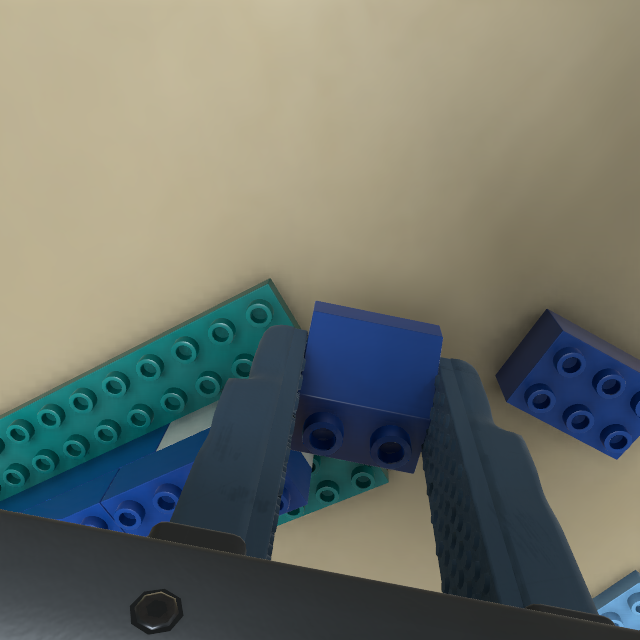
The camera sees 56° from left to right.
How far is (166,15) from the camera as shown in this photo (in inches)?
7.25

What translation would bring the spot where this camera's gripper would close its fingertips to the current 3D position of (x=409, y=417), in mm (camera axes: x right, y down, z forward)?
(10, 8, -13)

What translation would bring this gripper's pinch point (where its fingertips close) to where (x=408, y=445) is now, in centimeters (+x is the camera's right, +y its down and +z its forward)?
(0.9, 1.4, -1.5)

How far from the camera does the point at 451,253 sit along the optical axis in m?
0.209

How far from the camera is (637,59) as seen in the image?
181 mm

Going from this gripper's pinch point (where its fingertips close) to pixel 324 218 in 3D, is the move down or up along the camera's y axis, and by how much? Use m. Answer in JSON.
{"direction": "up", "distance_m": 0.049}

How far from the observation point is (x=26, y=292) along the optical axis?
0.225m

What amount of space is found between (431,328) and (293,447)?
4.4 centimetres

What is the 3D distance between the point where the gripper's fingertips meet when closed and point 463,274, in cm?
7.8

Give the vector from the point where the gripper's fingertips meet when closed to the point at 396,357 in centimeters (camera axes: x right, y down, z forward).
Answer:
(0.7, -0.5, -1.0)

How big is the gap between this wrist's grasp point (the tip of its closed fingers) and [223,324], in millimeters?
77

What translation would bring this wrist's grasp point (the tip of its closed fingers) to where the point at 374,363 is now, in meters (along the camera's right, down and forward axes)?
(0.002, -0.004, -0.011)

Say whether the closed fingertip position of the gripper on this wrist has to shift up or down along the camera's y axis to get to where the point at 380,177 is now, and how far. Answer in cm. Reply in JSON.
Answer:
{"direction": "up", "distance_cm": 6.1}

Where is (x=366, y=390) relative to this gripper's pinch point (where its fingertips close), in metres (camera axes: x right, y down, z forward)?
(0.000, 0.002, -0.012)

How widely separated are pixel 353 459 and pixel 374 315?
3.5 centimetres

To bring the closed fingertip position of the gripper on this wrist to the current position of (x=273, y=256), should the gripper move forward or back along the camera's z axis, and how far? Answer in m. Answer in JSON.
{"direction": "forward", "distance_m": 0.061}

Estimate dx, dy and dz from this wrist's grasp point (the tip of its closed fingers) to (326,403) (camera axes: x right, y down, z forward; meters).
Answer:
(-0.010, 0.005, -0.013)

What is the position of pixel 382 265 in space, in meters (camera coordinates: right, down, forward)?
(0.022, -0.019, 0.212)

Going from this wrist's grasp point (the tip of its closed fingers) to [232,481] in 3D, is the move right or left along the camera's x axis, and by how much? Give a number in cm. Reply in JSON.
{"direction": "left", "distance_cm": 2.4}

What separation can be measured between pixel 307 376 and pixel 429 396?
0.029 meters
